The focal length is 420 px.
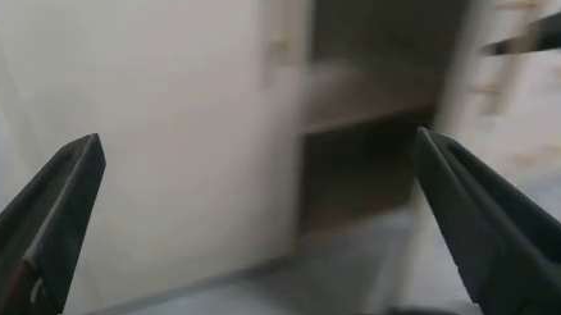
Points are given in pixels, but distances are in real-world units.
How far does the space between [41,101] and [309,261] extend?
0.690 metres

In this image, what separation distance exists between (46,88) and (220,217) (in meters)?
0.366

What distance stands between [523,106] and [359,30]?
1.600ft

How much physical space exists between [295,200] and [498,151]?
0.501 meters

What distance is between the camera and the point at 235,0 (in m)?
0.511

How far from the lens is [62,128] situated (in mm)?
510

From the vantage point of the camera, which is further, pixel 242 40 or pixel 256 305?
pixel 256 305

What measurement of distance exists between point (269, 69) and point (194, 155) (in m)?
0.170

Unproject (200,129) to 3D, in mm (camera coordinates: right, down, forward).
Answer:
(-119, -40, 604)

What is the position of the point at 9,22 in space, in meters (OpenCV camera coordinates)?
(-0.288, -0.145, 0.412)

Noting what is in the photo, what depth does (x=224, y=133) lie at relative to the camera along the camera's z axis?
0.627 m

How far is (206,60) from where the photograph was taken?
0.542 meters

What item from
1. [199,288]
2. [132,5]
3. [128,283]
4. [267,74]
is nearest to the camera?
[132,5]

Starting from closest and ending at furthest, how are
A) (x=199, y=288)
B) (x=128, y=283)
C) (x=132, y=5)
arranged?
(x=132, y=5) < (x=128, y=283) < (x=199, y=288)

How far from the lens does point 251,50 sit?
0.562 metres

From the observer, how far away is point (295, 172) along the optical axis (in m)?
0.742

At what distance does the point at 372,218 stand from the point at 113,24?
2.268ft

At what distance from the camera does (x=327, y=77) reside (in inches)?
25.42

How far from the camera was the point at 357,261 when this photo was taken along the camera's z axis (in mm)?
990

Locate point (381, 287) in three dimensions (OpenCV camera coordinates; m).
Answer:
(0.218, 0.289, 0.951)

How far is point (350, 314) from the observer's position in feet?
2.930

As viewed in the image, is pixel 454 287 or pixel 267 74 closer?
pixel 267 74
